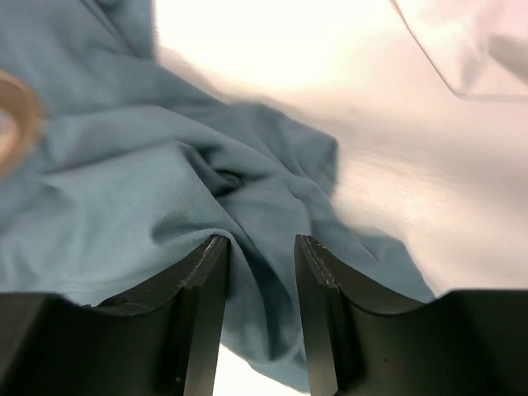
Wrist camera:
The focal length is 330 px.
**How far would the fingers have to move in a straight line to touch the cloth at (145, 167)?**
69 mm

